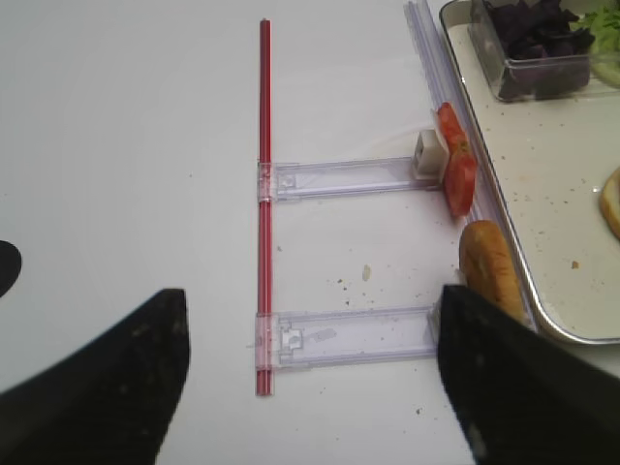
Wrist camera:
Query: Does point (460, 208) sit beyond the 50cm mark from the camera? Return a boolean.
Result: False
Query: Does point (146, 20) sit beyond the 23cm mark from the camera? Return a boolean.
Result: True
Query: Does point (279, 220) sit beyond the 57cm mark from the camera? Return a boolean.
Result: False
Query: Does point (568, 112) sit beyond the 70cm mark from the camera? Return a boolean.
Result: False
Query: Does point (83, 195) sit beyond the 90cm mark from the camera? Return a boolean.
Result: False
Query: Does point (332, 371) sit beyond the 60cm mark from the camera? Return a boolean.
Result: False
